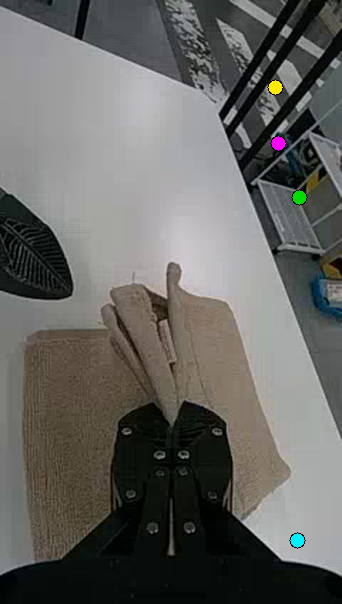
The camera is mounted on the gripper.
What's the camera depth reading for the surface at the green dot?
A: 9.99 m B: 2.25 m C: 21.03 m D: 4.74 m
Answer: B
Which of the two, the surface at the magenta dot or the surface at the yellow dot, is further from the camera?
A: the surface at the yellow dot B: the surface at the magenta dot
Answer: A
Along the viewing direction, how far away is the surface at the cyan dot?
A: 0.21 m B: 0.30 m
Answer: B
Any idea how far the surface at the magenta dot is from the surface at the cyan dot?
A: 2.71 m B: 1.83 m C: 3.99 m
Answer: A
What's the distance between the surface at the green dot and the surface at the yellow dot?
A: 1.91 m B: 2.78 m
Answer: A
